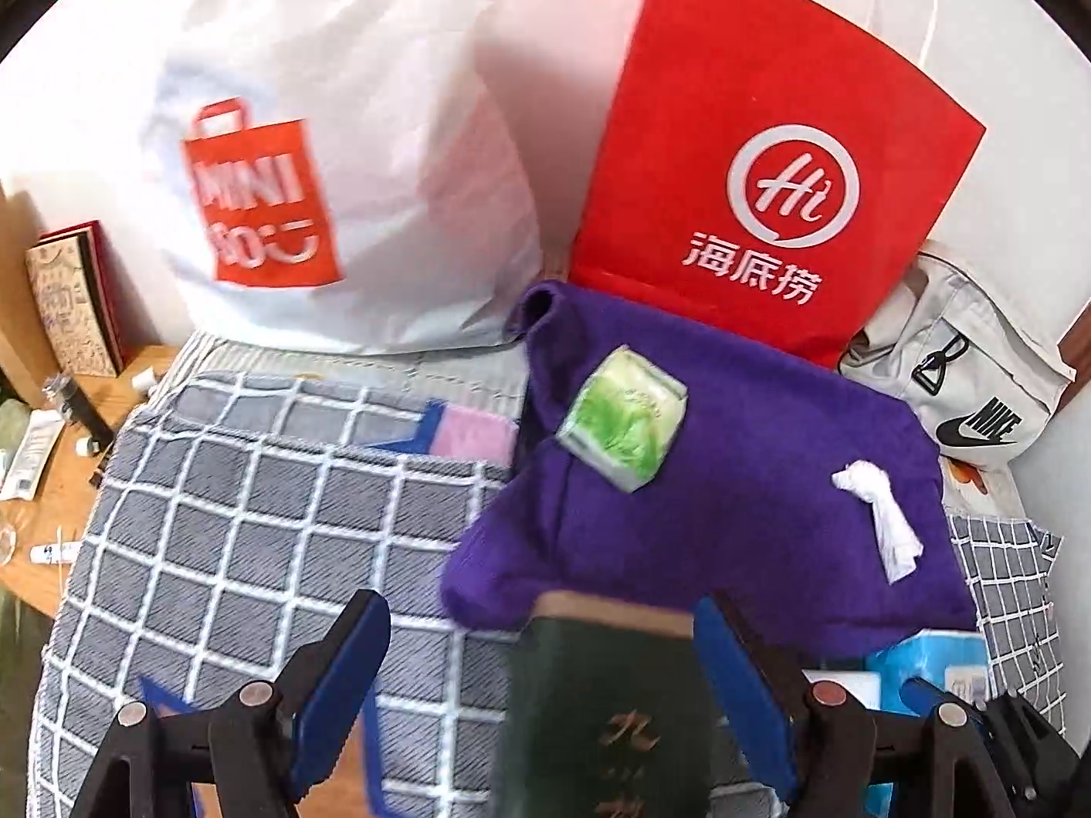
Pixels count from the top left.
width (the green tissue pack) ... 59 millimetres
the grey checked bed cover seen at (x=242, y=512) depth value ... 217 millimetres
